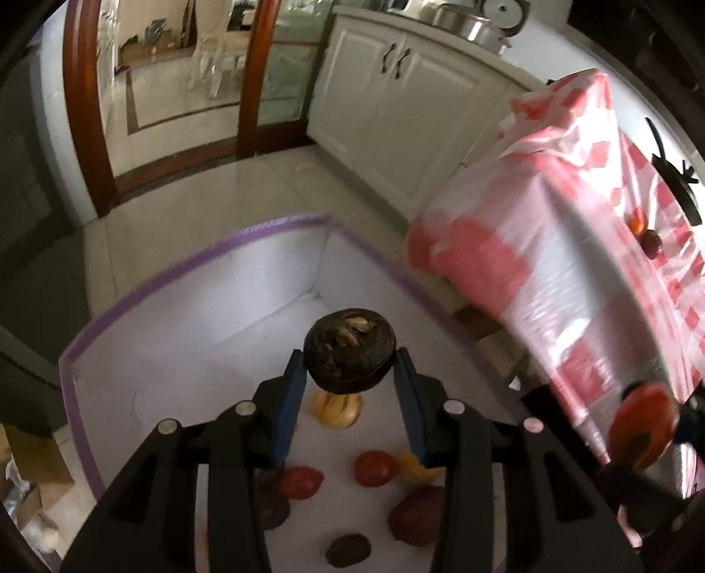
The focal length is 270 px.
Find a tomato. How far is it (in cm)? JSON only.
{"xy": [375, 468], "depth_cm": 19.2}
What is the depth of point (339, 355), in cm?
11.1
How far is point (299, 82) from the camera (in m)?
1.07
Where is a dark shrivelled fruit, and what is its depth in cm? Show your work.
Pixel: (348, 347)
Edges: (307, 365), (395, 336)
Apparent size = √((395 - 307)² + (365 - 336)²) = 93 px
True size ≈ 4.1 cm
Distance = focal length · true size / apparent size = 270 · 4.1 / 93 = 11.9 cm
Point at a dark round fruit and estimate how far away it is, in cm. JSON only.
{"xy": [405, 516], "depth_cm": 17.0}
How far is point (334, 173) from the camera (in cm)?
123.6
